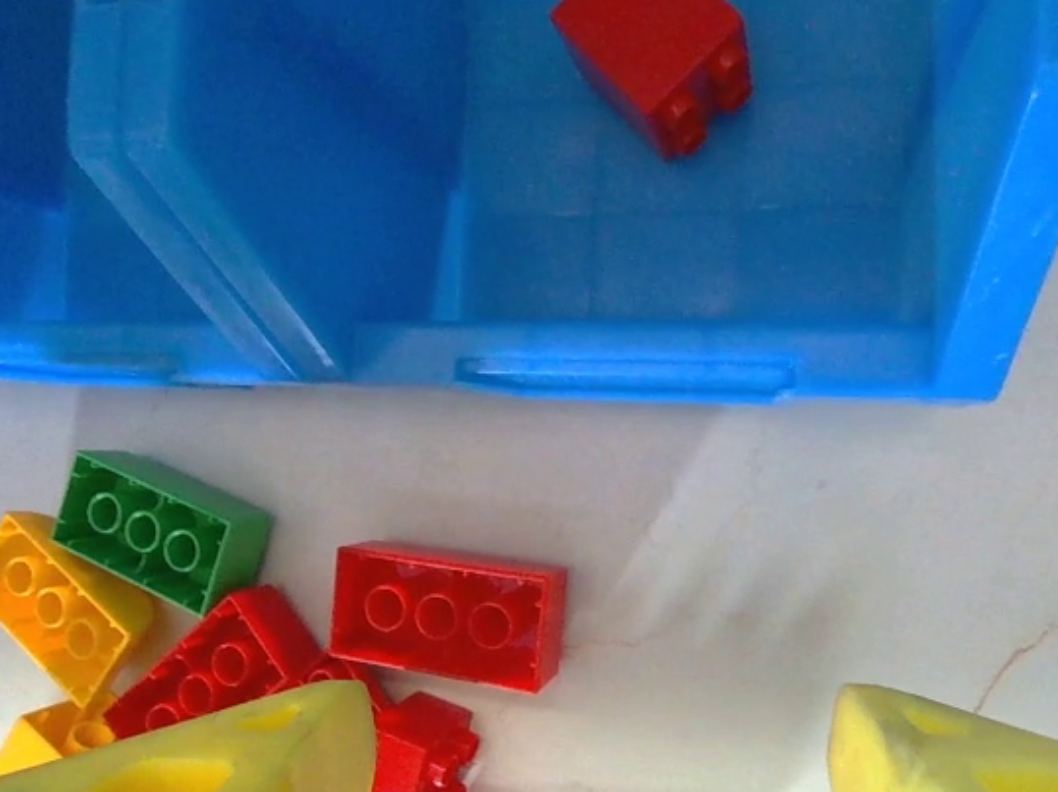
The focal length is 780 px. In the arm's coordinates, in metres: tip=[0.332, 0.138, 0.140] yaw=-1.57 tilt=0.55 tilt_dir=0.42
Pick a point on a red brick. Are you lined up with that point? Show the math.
Red brick: pixel (655, 52)
Spot straight below the gripper: (710, 580)
Offset right in the picture: about -0.009 m
Offset up in the picture: about 0.132 m
Picture right, in the arm's axes = (cos(yaw), sin(yaw)) = (cos(-1.57), sin(-1.57)) = (0.001, -1.000)
Picture up, in the arm's axes = (-sin(yaw), cos(yaw)) = (1.000, 0.001)
Move = offset right * picture right + offset up * picture up = -0.009 * (0.001, -1.000) + 0.132 * (1.000, 0.001) = (0.132, 0.009) m
Target = tip + move = (0.332, 0.138) + (0.132, 0.009) = (0.464, 0.147) m
Distance to move = sqrt(0.132^2 + 0.009^2) = 0.132 m
Lined up (within 0.02 m)? 0.132 >= 0.02, so no
